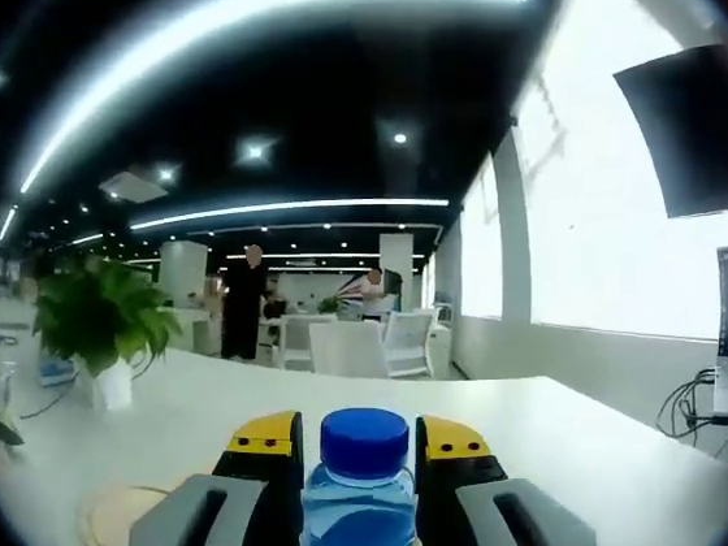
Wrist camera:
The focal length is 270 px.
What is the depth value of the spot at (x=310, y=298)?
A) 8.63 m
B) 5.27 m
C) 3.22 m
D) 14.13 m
B
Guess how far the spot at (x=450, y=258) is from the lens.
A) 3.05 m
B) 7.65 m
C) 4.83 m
C
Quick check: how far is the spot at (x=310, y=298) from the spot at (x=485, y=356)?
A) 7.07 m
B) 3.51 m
B
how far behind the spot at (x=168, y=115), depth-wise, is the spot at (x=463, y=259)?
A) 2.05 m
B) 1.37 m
A
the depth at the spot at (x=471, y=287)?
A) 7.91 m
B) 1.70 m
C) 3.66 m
C
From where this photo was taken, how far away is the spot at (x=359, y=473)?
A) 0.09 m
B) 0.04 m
A
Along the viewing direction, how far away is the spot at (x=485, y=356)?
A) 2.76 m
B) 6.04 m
A
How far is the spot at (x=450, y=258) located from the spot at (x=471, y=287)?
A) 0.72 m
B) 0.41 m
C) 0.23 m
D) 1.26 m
D
